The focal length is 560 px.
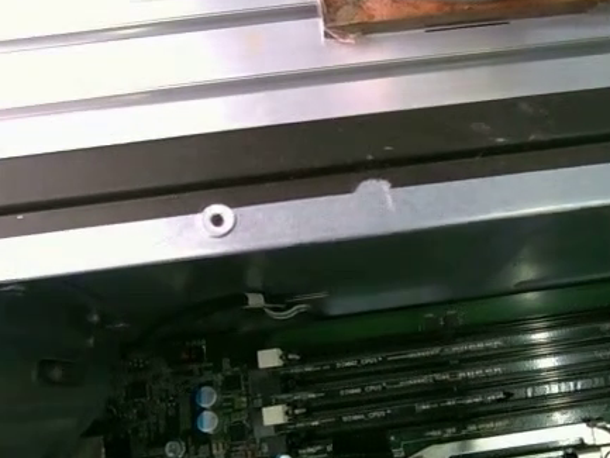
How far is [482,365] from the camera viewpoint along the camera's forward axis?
215mm

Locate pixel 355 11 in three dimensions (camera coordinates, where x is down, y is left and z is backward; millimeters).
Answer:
(-109, -25, -281)

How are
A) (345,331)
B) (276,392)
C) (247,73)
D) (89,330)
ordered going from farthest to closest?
(247,73) → (345,331) → (276,392) → (89,330)

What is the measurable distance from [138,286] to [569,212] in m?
0.104

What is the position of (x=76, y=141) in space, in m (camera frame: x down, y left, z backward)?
(-0.042, 0.109, -0.271)

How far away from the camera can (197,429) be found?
0.214 m

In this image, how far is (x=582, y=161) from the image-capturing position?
0.081 metres

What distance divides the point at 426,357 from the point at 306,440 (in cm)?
5.6

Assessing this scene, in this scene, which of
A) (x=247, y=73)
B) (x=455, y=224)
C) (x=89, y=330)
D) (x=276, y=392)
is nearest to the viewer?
(x=455, y=224)

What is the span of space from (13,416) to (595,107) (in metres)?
0.134

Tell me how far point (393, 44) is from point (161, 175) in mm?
228

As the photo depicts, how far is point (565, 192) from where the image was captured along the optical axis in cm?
8.0

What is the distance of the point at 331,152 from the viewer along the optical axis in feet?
0.267

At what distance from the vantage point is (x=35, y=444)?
0.471 feet

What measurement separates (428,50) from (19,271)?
9.66 inches

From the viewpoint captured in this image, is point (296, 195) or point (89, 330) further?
point (89, 330)

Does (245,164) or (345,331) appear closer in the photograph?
(245,164)

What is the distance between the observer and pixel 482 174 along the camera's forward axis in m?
0.081

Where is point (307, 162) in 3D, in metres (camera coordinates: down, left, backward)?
(-0.010, 0.000, -0.081)

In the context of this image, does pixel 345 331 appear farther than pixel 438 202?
Yes

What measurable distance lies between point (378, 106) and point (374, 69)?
0.021 m

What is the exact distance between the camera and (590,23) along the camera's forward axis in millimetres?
282

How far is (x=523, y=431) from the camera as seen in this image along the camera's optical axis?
0.207m
